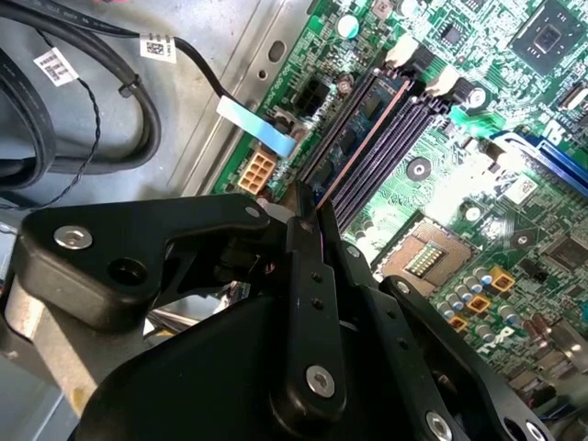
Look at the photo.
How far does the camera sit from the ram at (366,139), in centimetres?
16.0 centimetres
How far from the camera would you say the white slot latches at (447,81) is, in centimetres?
13.9 centimetres
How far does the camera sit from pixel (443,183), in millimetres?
179 millimetres
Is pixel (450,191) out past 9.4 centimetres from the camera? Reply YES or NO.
YES
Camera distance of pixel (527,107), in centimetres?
16.3 centimetres
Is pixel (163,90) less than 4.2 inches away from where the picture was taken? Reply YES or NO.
NO
